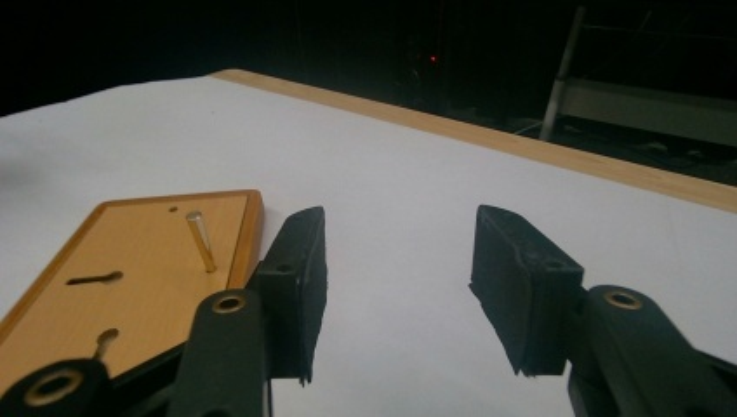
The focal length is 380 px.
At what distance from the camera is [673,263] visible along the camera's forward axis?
0.860ft

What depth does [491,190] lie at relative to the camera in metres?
0.333

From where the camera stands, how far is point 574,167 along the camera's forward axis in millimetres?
372

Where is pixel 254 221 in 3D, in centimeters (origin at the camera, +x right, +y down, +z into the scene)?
(-7.9, 0.9, 26.3)

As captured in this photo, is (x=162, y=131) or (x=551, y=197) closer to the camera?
(x=551, y=197)

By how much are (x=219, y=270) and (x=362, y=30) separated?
151.4 cm

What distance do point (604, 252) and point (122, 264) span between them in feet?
1.048

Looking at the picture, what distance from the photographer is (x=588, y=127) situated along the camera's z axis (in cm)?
158.8

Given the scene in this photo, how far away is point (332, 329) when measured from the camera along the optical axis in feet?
0.701

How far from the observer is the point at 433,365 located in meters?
0.195

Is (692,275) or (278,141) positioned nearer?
(692,275)

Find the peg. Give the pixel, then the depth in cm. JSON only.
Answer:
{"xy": [202, 238], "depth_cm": 20.5}

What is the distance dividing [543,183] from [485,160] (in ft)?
0.194

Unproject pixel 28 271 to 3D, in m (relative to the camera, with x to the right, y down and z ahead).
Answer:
(-0.225, 0.042, 0.249)

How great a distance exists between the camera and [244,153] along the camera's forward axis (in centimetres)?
38.6

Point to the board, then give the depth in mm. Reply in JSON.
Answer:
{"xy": [131, 261], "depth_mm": 228}

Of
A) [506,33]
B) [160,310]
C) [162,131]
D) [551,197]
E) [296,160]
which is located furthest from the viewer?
[506,33]

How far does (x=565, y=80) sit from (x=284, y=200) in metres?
1.550

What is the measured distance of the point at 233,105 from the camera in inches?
19.65
